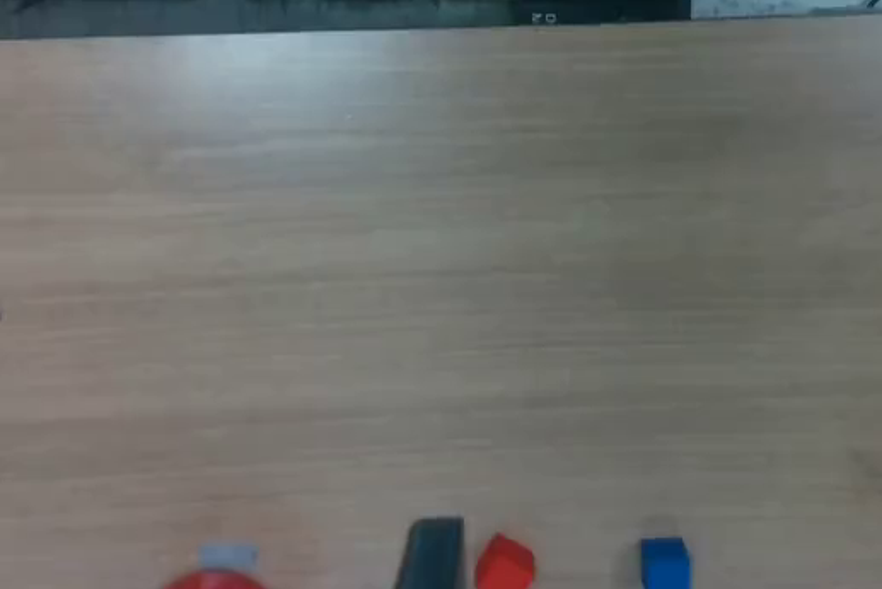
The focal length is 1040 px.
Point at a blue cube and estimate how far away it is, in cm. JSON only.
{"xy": [666, 559], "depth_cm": 60.6}
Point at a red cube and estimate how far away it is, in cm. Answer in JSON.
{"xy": [505, 564], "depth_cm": 59.6}
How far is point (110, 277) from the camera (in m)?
0.58
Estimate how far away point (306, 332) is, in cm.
58.9
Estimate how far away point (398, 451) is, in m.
0.61
